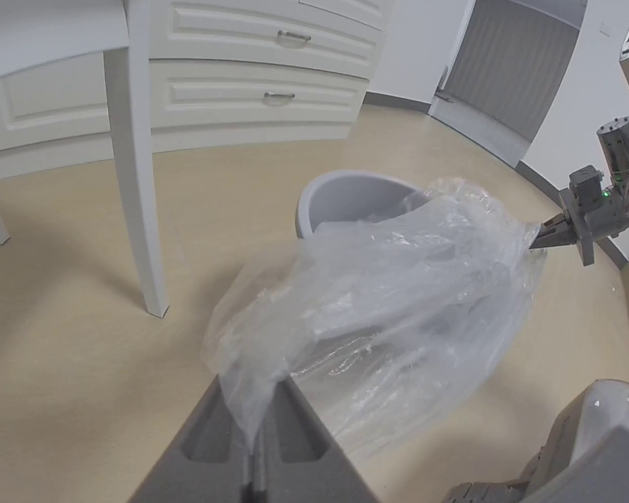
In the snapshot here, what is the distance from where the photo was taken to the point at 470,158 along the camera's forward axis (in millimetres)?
1555

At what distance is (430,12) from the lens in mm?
1447

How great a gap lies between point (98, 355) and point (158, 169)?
49.0cm

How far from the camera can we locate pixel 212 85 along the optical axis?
580 millimetres

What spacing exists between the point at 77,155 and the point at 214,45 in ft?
1.496

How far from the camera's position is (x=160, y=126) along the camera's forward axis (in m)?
0.572

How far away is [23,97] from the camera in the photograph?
288 mm

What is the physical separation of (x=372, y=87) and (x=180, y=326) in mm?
1910

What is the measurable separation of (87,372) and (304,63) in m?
0.889

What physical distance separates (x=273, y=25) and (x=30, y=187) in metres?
0.749

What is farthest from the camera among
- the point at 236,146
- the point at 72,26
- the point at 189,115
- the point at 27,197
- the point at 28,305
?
the point at 236,146

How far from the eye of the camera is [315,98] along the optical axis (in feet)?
2.672

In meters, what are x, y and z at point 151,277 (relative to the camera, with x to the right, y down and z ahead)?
(-0.192, 0.034, 0.277)

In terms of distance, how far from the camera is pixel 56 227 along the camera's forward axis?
0.358 m

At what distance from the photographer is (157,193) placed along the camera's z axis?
0.518m

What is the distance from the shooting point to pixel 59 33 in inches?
2.39

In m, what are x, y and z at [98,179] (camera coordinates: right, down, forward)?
(-0.506, -0.166, 0.481)

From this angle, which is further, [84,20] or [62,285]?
[62,285]

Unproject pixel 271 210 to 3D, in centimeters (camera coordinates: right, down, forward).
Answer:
(-9.7, -9.2, 59.2)

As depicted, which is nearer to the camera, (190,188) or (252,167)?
(190,188)

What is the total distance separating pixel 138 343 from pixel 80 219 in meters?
0.306

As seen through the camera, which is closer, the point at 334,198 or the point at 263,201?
the point at 334,198

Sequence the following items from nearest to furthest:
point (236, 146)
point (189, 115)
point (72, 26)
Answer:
1. point (72, 26)
2. point (189, 115)
3. point (236, 146)
